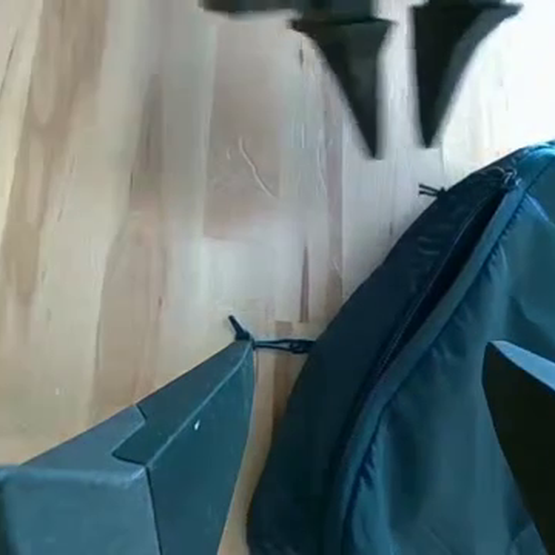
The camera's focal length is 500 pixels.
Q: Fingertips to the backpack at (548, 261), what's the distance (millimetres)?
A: 173 millimetres
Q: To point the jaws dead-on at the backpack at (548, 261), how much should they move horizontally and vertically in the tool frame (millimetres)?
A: 99 millimetres to the right; 23 millimetres down
